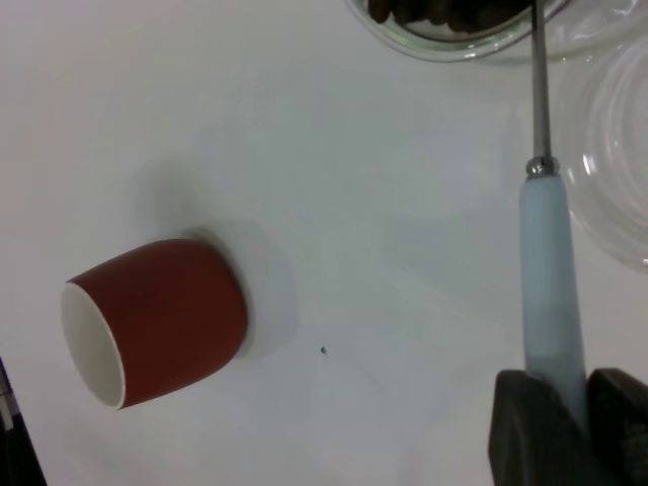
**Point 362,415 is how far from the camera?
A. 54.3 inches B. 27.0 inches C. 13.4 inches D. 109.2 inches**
C

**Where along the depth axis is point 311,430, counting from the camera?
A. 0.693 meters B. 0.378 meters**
B

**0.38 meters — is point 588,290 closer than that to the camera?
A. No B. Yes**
B

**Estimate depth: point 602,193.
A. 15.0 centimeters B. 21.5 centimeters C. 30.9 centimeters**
B

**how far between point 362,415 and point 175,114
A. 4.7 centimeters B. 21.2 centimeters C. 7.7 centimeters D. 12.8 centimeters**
B

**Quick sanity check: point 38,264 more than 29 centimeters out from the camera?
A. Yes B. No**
A

